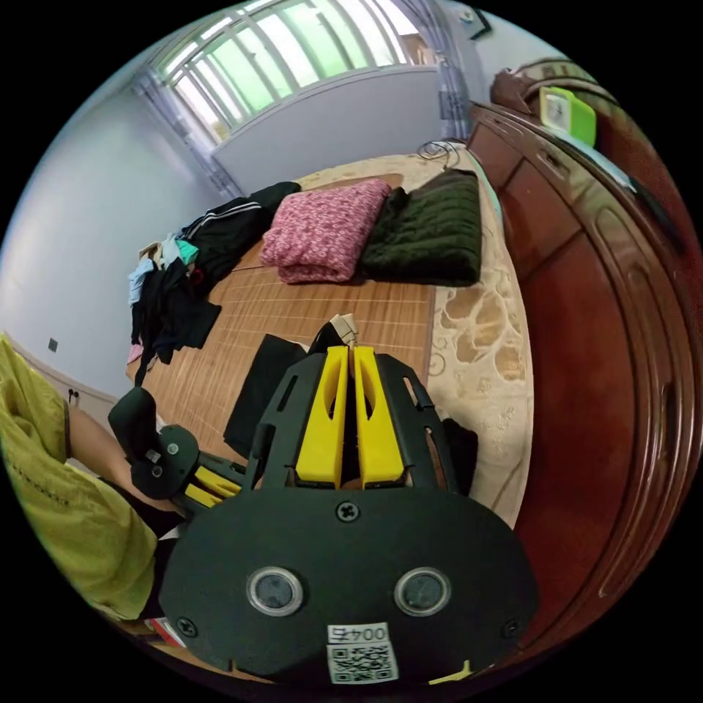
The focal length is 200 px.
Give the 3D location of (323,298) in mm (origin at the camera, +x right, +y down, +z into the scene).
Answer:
(-80, -176, 591)

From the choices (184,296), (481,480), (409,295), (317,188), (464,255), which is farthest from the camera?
(317,188)

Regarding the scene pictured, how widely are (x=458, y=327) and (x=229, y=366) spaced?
0.687m

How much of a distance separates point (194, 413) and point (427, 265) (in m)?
0.881

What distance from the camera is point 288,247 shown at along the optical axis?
1.668 feet

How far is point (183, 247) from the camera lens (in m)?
0.749

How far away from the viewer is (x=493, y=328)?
389 mm

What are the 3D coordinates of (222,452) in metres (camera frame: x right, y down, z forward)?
(-0.382, 0.286, 0.503)

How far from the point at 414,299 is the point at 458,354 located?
7.33 inches

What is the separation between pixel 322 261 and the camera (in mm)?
514

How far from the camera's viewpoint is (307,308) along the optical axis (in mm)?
595

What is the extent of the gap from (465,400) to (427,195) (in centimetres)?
61.7

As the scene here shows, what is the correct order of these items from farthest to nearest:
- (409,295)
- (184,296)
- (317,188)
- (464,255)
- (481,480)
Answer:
(317,188) > (184,296) > (409,295) > (464,255) > (481,480)

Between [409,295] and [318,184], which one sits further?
[318,184]

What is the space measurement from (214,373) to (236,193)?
2.419 metres

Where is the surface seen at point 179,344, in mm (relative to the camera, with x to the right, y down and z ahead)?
(-834, -63, 790)

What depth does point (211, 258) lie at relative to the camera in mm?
794

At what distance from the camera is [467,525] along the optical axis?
0.039m

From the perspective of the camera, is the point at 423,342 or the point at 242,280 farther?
the point at 242,280

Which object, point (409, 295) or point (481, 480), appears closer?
point (481, 480)

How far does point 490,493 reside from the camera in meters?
0.288

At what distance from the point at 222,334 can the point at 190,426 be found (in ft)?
1.215

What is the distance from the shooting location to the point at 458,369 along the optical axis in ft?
1.320
